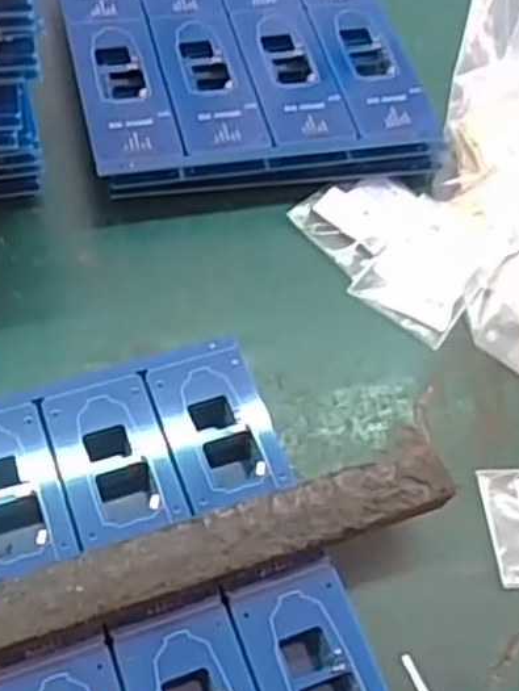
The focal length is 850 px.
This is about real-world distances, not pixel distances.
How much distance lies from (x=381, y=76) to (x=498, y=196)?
81mm

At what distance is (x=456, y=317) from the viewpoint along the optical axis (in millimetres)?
381

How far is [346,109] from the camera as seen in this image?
0.40 metres

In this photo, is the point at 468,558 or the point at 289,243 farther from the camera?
the point at 289,243

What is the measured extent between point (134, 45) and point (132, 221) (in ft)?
0.29

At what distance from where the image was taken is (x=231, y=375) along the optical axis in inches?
12.98

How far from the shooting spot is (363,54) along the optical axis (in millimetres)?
427

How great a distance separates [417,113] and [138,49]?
0.14m

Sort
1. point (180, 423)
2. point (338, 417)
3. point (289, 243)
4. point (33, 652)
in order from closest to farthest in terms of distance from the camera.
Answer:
point (33, 652)
point (180, 423)
point (338, 417)
point (289, 243)

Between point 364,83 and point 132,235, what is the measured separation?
0.445ft

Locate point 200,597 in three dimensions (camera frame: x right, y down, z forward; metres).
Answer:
(-0.020, 0.086, 0.288)

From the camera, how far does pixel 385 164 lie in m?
0.41

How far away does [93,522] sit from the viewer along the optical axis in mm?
293

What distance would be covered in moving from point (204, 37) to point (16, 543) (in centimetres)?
25.9

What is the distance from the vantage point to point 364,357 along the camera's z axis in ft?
1.21

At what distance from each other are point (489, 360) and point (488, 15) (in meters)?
0.18

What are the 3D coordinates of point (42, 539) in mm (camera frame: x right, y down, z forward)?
(-75, 67, 287)

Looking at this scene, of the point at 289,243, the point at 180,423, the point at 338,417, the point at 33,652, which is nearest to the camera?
the point at 33,652

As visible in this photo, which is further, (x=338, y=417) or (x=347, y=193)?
(x=347, y=193)

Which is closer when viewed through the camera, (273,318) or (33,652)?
(33,652)

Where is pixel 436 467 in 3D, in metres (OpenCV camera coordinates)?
(0.063, 0.043, 0.308)

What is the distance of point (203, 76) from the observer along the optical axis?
402mm

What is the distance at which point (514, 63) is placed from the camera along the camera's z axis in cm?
40.4
